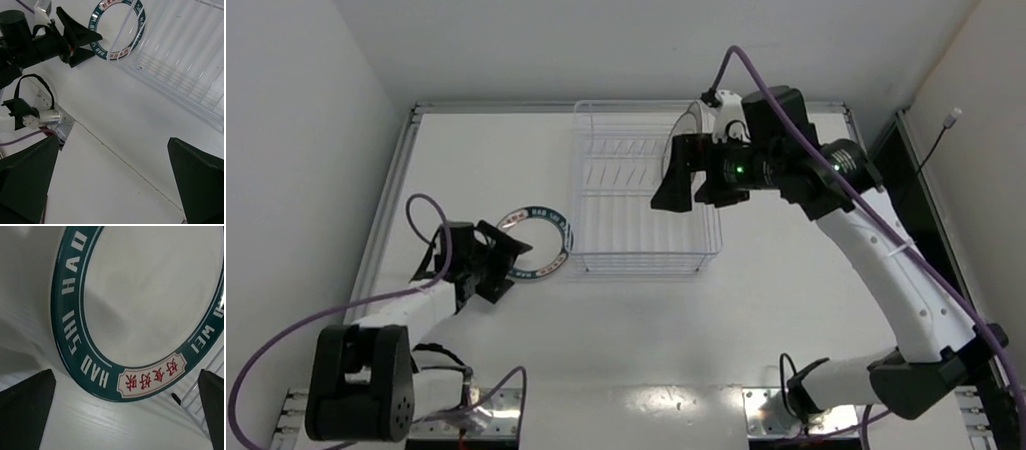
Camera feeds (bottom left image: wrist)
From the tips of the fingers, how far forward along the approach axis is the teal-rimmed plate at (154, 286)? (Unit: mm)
approx. 61 millimeters
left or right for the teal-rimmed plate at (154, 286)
right
